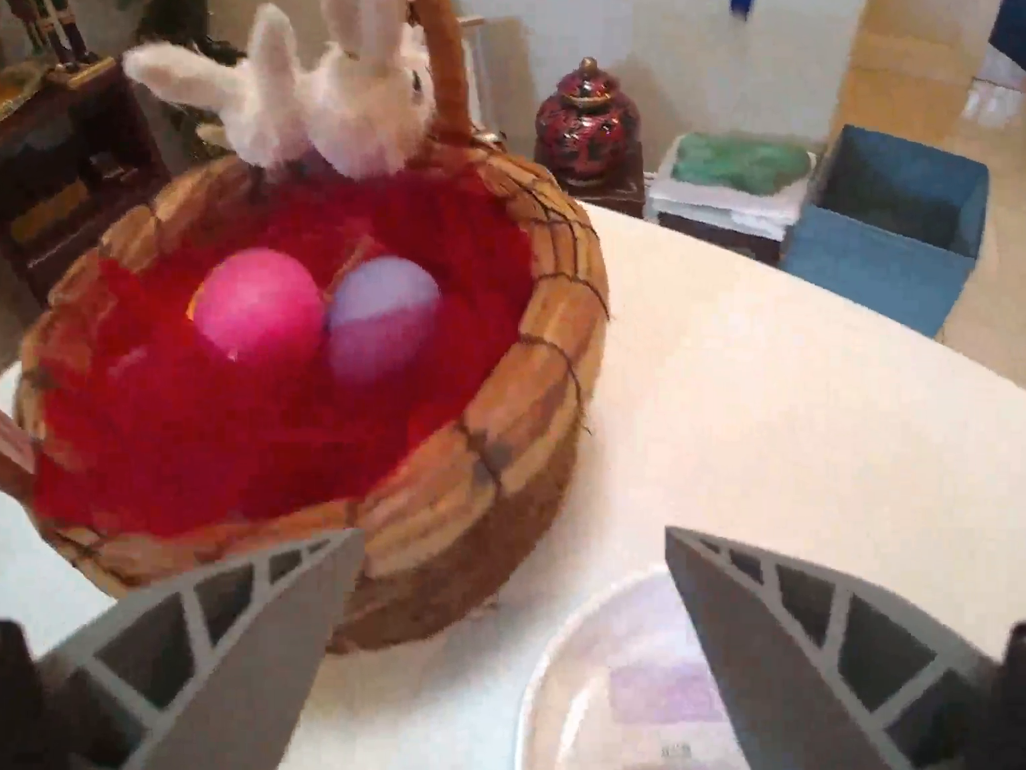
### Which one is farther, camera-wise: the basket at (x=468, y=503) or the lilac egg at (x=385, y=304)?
The lilac egg, I'd say.

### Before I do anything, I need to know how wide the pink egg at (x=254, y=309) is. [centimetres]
The pink egg at (x=254, y=309): about 4.2cm.

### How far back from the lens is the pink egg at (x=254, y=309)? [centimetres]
Maybe 19.1cm.

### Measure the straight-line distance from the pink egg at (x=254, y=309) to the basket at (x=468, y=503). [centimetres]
About 8.6cm apart.

